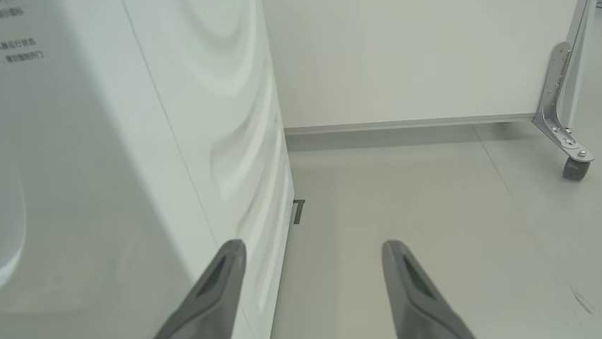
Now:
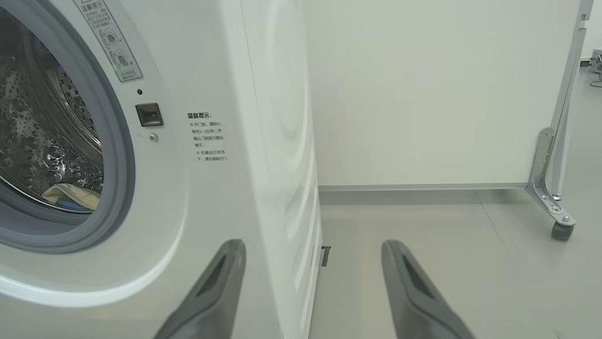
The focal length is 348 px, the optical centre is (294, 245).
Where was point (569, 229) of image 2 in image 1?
[585, 166]
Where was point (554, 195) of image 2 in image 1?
[564, 127]
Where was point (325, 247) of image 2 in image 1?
[298, 201]
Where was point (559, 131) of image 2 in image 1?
[575, 47]
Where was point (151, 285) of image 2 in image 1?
[16, 273]
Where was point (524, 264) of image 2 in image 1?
[531, 211]
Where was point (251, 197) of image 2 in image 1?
[111, 128]
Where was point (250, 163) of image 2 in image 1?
[89, 62]
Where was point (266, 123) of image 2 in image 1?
[142, 2]
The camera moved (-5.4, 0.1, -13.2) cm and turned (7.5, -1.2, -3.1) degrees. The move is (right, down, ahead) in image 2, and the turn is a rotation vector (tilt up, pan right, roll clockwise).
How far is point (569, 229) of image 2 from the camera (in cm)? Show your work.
Same point in image 1: (585, 166)
Lens distortion: too large to triangulate
Depth by eye ≈ 80.7 cm
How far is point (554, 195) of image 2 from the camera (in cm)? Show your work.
Same point in image 1: (564, 127)
Lens distortion: too large to triangulate
Depth by eye ≈ 93.7 cm
